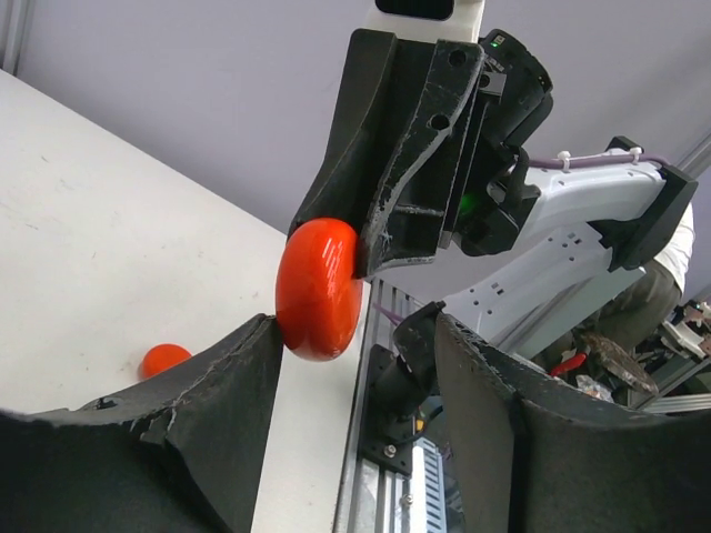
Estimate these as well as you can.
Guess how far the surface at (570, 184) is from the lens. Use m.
around 0.374 m
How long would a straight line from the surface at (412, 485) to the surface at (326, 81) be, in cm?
around 58.8 cm
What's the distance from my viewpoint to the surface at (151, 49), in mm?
around 691 mm
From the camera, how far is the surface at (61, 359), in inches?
around 14.9 in
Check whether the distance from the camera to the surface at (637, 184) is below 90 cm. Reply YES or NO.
YES
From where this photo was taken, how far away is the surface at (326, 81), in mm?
around 688 mm
